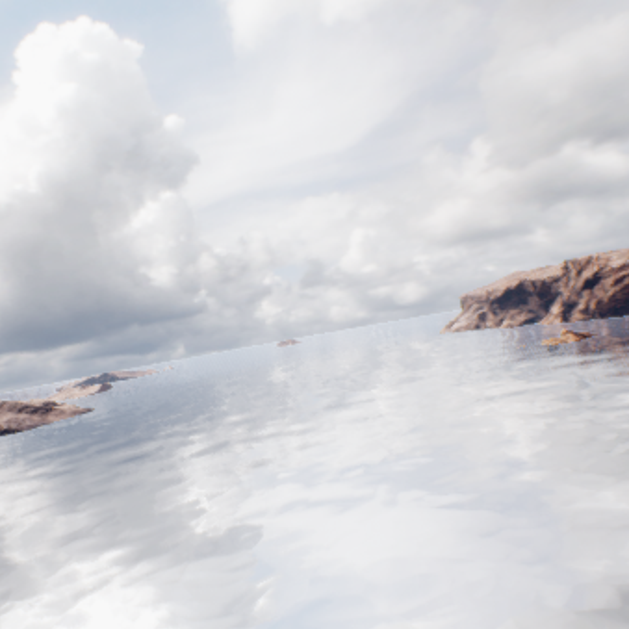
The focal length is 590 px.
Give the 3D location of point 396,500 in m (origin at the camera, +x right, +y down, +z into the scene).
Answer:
(4.98, 11.98, 37.65)

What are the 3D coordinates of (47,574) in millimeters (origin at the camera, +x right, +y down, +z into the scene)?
(-15899, 15638, 31914)

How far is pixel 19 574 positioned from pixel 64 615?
8521 millimetres

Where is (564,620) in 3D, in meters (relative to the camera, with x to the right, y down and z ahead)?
(8.73, 11.02, 21.60)

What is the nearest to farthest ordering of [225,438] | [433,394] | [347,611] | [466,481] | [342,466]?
1. [347,611]
2. [466,481]
3. [342,466]
4. [225,438]
5. [433,394]

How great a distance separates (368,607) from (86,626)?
12961 millimetres

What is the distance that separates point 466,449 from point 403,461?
5.00m

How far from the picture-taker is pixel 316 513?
3713 cm

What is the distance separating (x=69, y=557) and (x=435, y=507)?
2279 centimetres

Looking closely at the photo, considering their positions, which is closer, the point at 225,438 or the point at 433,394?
the point at 225,438

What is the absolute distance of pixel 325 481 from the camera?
4417cm

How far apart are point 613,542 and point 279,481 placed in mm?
24415

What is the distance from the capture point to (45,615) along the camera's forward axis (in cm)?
2647

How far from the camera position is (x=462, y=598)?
78.8 feet

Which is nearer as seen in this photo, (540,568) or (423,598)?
(423,598)

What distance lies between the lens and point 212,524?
37508 millimetres

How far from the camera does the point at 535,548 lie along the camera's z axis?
92.3ft

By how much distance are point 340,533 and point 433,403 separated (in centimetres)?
4053

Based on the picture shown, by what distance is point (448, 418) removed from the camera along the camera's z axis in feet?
201

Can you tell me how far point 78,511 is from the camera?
45.3 m

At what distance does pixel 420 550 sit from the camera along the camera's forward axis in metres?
29.4

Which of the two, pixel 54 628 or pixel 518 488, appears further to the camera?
pixel 518 488

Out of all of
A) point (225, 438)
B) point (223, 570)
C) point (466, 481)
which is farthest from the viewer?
point (225, 438)
